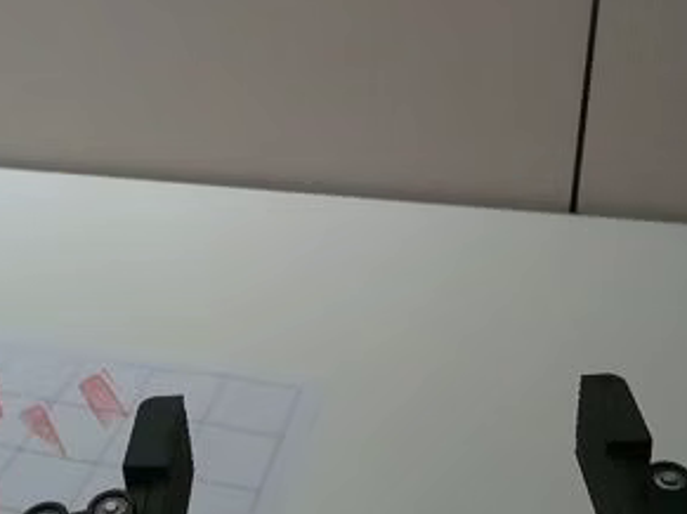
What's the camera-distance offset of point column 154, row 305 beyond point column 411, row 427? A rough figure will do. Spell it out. seven centimetres
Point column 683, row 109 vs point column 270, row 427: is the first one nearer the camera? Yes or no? no
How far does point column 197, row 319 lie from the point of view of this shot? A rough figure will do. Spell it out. fifty centimetres
